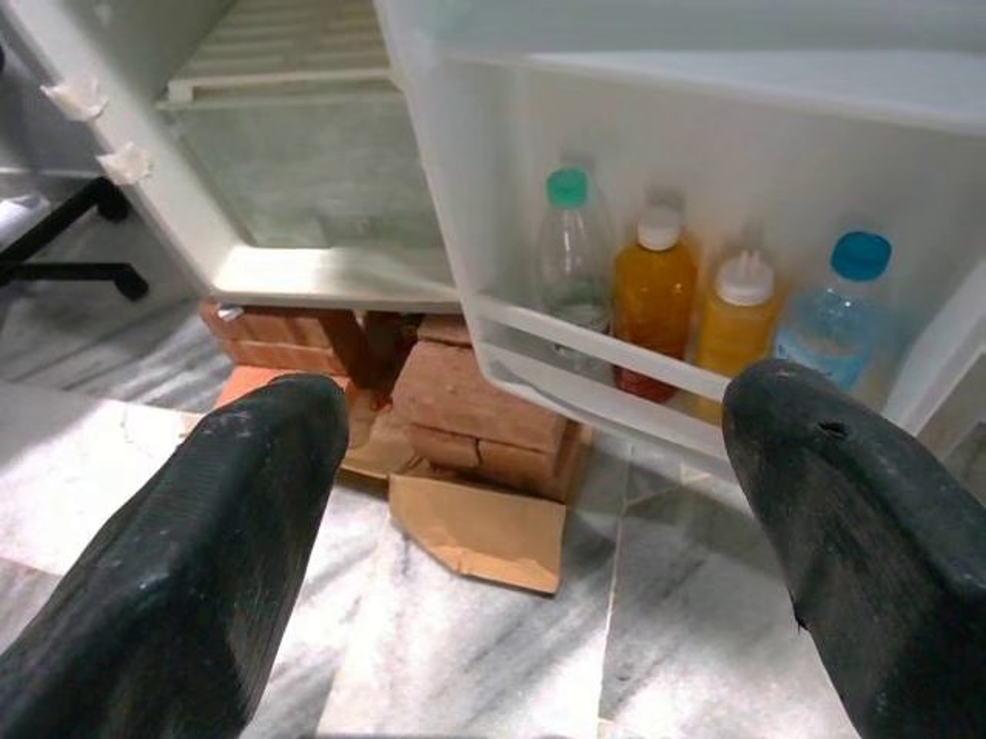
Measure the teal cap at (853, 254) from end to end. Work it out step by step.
True size ≈ 2.9 cm
Edges: (835, 248), (886, 265)
Size in pixels = √((886 - 835)² + (265 - 248)²) = 54 px
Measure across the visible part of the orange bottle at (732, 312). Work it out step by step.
True size ≈ 4.8 cm
Edges: (705, 306), (774, 321)
Size in pixels = √((774 - 705)² + (321 - 306)²) = 71 px
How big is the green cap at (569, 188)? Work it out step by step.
True size ≈ 3.0 cm
Edges: (546, 188), (587, 188)
Size in pixels = 587 - 546 = 41 px
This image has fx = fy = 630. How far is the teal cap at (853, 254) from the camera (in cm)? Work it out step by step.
Depth = focal length · true size / size in pixels = 630 · 2.9 / 54 = 33.8 cm
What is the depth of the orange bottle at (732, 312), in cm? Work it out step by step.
Depth = focal length · true size / size in pixels = 630 · 4.8 / 71 = 42.6 cm
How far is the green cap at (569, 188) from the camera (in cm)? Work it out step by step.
Depth = focal length · true size / size in pixels = 630 · 3.0 / 41 = 46.1 cm
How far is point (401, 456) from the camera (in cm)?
90.9
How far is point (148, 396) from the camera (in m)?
1.06
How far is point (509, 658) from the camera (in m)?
0.73
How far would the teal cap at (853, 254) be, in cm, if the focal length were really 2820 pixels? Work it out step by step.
Depth = focal length · true size / size in pixels = 2820 · 2.9 / 54 = 151.4 cm
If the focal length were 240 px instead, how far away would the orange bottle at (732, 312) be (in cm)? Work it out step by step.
Depth = focal length · true size / size in pixels = 240 · 4.8 / 71 = 16.2 cm
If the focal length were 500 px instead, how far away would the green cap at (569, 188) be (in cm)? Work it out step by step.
Depth = focal length · true size / size in pixels = 500 · 3.0 / 41 = 36.6 cm
